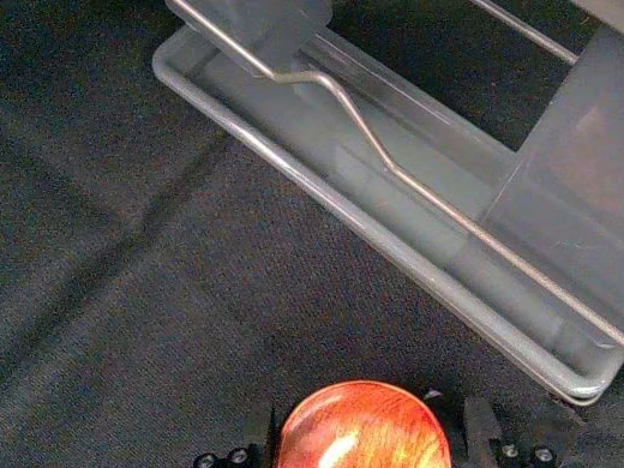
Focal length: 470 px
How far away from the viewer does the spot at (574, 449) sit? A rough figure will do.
7 inches
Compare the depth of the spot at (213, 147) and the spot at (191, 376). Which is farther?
The spot at (213, 147)
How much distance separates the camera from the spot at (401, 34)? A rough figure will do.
9 inches
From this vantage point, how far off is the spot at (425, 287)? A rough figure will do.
8 inches
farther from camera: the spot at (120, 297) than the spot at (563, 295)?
Yes
